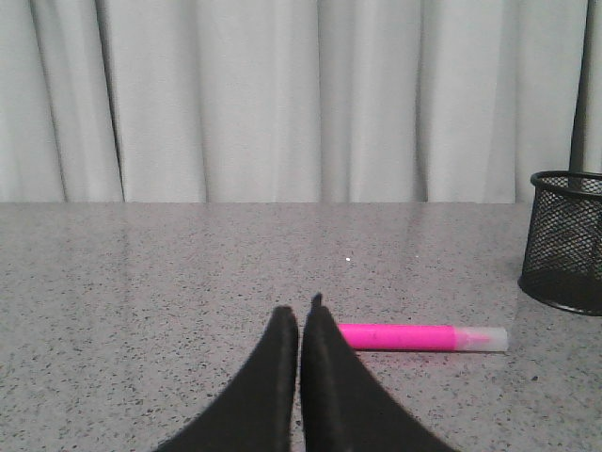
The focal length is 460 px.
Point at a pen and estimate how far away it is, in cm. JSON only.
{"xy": [364, 336], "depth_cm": 30.3}
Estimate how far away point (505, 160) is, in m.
0.656
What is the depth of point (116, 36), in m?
0.543
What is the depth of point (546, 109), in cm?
67.8
